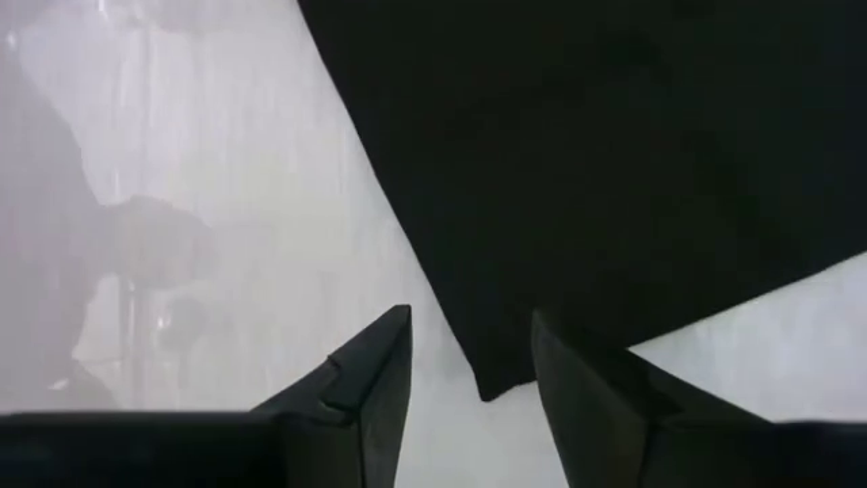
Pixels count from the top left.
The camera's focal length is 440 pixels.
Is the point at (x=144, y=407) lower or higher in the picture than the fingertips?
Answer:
lower
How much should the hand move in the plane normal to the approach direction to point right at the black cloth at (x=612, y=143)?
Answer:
6.1cm to the right and 3.2cm up
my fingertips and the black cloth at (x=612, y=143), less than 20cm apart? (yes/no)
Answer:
yes
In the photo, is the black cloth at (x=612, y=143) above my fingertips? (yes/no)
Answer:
yes
